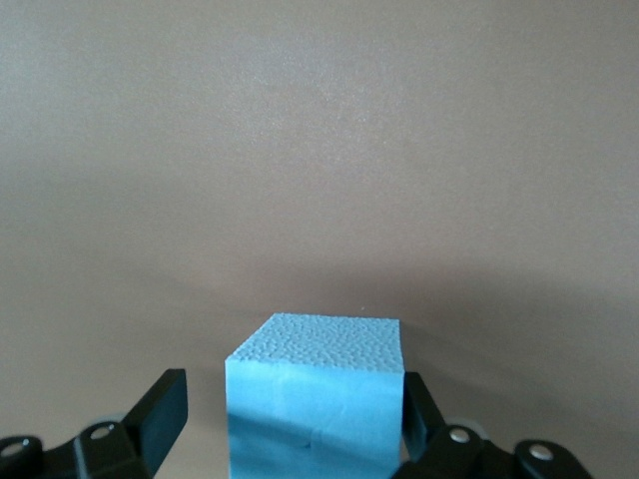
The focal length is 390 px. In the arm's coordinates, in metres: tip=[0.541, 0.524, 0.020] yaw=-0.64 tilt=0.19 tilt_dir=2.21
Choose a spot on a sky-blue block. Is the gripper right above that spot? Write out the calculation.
Sky-blue block: at (316, 381)
Where the gripper would land: (296, 381)
Gap right in the picture ≈ 0.016 m
Gap up in the picture ≈ 0.017 m
Picture right, in the arm's axes = (cos(yaw), sin(yaw)) = (cos(-0.64), sin(-0.64)) = (0.802, -0.597)
Picture up, in the arm's axes = (-sin(yaw), cos(yaw)) = (0.597, 0.802)
Move = gap right × picture right + gap up × picture up = 0.016 × (0.802, -0.597) + 0.017 × (0.597, 0.802) = (0.023, 0.004) m
Goal = tip + move = (0.541, 0.524) + (0.023, 0.004) = (0.564, 0.528) m
Distance to move = √(0.023² + 0.004²) = 0.023 m
Lined up (within 0.02 m)? 0.023 ≥ 0.02, so no
